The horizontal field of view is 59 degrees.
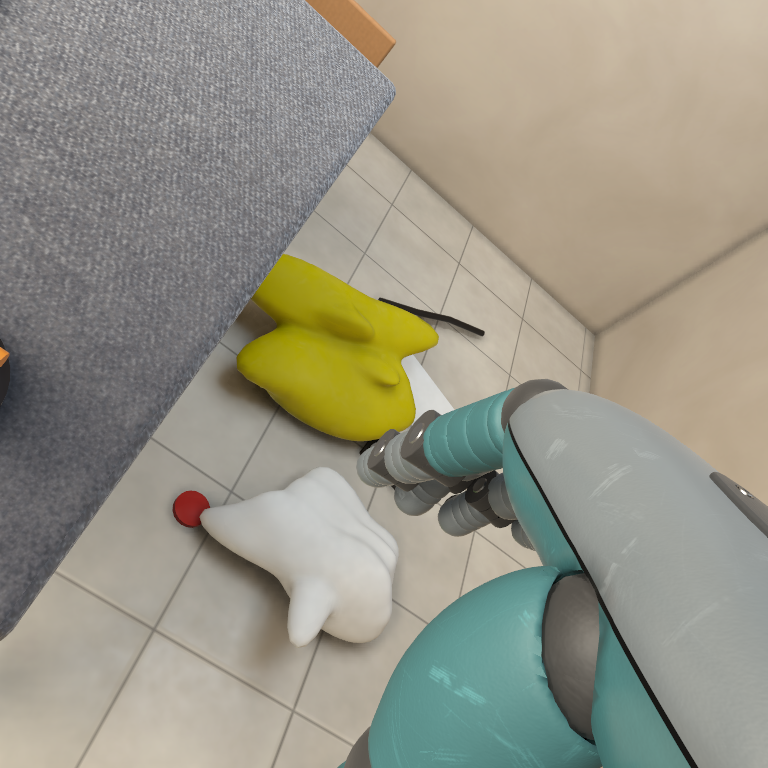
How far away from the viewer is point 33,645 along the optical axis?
3.377ft

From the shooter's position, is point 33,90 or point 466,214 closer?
point 33,90

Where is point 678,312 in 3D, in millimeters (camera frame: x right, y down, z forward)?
(983, -239, 2249)

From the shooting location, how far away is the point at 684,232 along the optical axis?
223.1 cm

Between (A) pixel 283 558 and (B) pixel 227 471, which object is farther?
(B) pixel 227 471

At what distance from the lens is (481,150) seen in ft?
7.342

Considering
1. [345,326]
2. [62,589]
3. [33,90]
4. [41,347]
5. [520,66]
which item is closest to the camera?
[41,347]

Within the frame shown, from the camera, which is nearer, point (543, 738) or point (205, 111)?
point (543, 738)

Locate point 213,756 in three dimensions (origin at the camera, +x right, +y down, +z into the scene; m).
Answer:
(-0.281, 0.613, 1.108)

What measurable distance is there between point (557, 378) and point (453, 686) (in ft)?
7.475

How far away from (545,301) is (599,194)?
0.435 m

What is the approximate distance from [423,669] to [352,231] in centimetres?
195.4

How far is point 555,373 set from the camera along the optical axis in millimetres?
2305

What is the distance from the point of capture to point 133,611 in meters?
1.138

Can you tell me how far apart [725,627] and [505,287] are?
7.729 ft

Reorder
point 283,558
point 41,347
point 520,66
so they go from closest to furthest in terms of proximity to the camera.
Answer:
point 41,347 < point 283,558 < point 520,66

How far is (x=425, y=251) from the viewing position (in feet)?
7.127

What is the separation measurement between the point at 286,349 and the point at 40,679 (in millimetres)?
749

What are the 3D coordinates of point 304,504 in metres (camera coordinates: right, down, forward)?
(-0.156, 0.236, 1.318)

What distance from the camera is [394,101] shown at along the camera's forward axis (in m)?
2.209

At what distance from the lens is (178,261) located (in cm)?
63.3

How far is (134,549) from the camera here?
118.6cm

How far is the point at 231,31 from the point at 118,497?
2.608ft
